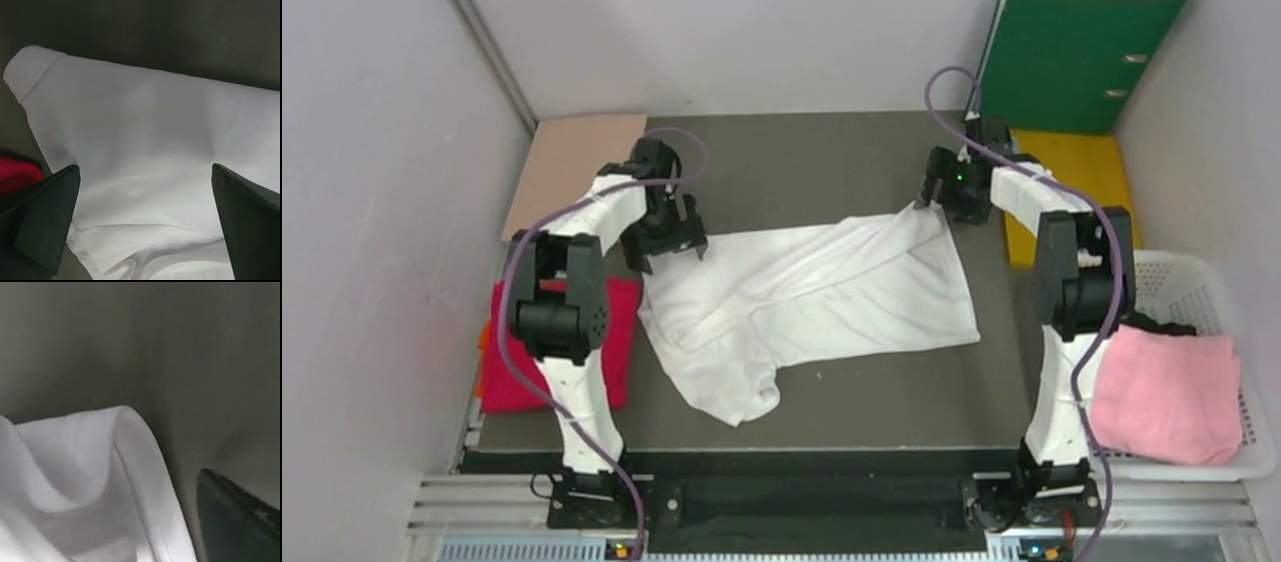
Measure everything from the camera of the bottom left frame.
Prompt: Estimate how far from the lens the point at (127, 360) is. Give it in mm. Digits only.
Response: 154

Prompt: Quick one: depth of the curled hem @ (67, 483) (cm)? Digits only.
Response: 14.9

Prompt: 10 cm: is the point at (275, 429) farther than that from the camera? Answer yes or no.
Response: yes

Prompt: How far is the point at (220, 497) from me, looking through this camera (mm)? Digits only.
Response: 127

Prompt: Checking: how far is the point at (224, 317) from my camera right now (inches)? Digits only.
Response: 5.7

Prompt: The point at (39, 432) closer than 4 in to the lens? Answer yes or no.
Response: no

